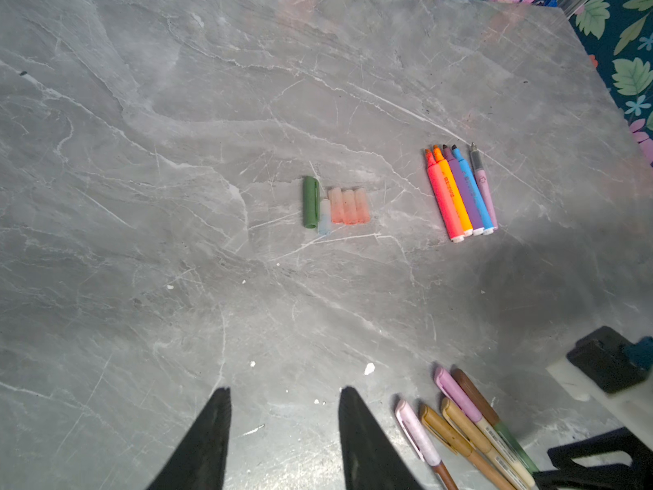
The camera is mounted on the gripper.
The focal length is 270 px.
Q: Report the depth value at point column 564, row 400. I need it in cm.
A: Roughly 36.3 cm.
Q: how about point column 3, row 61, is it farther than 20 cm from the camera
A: Yep.
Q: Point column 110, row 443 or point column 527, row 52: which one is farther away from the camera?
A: Point column 527, row 52, by depth.
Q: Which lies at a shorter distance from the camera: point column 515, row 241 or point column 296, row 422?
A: Pretty sure it's point column 296, row 422.
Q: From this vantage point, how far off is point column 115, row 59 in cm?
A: Approximately 28.7 cm.
